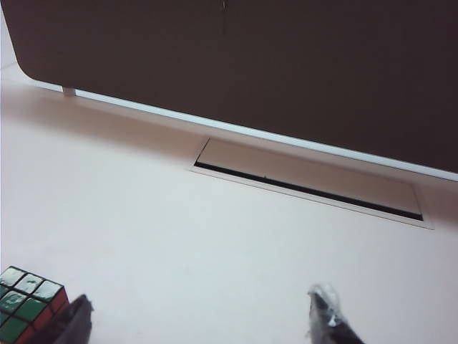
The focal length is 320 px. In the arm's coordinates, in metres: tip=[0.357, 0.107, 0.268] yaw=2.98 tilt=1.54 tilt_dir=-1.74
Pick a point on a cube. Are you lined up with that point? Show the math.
Cube: at (25, 309)
Spot straight below the gripper: below the picture
Error right in the picture ≈ -0.144 m
Error up in the picture ≈ 0.098 m
Picture right, in the arm's axes = (cos(yaw), sin(yaw)) = (cos(2.98), sin(2.98)) = (-0.987, 0.161)
Picture up, in the arm's axes = (-sin(yaw), cos(yaw)) = (-0.161, -0.987)
Move = error right × picture right + error up × picture up = -0.144 × (-0.987, 0.161) + 0.098 × (-0.161, -0.987) = (0.126, -0.120) m
Goal = tip + move = (0.357, 0.107) + (0.126, -0.120) = (0.483, -0.013) m
Distance to move = √(0.126² + (-0.120)²) = 0.174 m
Lined up (within 0.02 m)? 0.174 ≥ 0.02, so no
